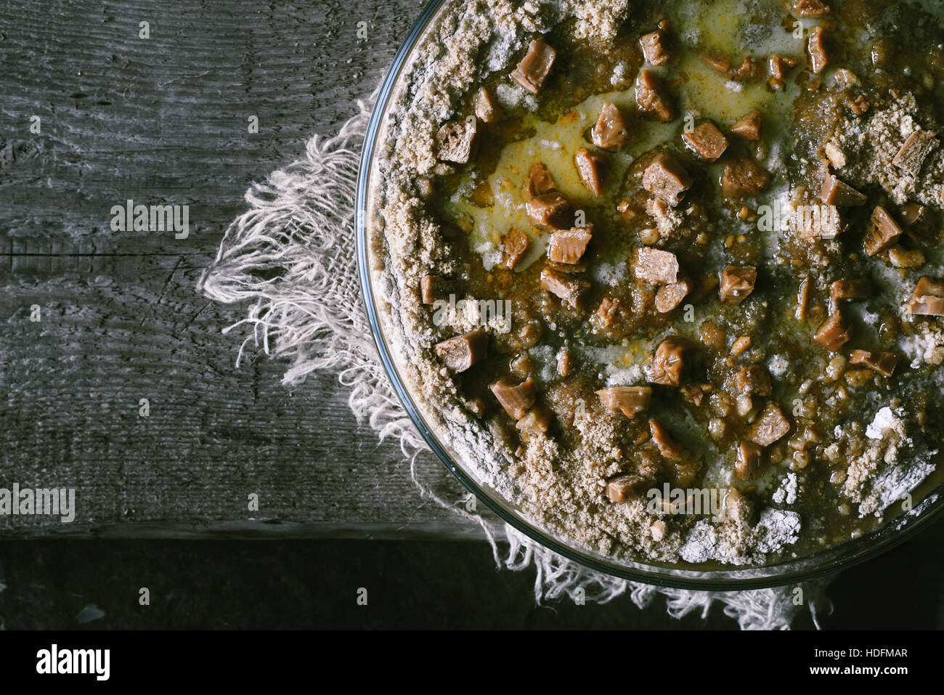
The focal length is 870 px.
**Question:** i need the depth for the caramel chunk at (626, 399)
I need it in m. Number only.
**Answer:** 0.287

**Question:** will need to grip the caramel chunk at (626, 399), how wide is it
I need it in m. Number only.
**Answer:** 0.010

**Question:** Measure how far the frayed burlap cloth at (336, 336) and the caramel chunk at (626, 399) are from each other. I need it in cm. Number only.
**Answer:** 11.2

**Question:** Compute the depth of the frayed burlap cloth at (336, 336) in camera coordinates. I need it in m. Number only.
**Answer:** 0.329

